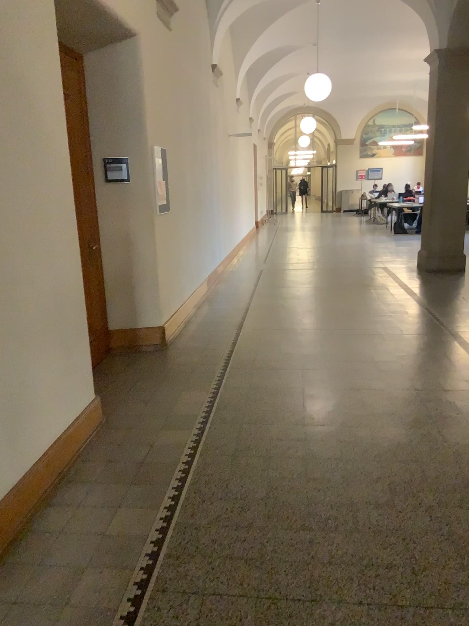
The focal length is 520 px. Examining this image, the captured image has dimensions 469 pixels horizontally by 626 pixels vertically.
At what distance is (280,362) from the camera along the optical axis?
437 centimetres

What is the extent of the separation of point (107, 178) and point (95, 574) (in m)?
3.31

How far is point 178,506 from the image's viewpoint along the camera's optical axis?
2453 mm

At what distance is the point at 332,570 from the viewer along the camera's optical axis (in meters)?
2.04

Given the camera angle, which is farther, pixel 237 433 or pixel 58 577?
pixel 237 433

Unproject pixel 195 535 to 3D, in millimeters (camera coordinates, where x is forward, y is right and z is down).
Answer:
(2244, -164, 989)

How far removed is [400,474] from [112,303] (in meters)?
2.96

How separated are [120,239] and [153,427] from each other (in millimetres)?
1992

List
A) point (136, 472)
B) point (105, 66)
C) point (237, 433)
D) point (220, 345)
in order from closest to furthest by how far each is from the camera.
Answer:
point (136, 472), point (237, 433), point (105, 66), point (220, 345)

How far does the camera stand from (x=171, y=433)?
319 centimetres

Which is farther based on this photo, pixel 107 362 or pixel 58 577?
pixel 107 362

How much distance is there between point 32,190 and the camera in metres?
2.45

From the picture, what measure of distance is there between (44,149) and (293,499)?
210 centimetres

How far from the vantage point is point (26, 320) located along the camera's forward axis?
7.85 feet

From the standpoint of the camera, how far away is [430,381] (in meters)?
3.85

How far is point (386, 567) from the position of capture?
2.04 metres

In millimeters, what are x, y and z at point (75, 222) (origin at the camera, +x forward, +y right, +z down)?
(4328, -1313, -695)

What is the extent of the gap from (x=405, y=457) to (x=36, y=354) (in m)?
1.99

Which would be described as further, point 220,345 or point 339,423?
point 220,345

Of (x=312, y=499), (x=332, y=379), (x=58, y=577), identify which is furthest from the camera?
(x=332, y=379)

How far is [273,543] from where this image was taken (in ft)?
7.18

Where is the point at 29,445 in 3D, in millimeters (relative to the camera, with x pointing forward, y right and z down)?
(2412, -947, 644)

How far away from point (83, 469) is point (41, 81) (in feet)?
6.57
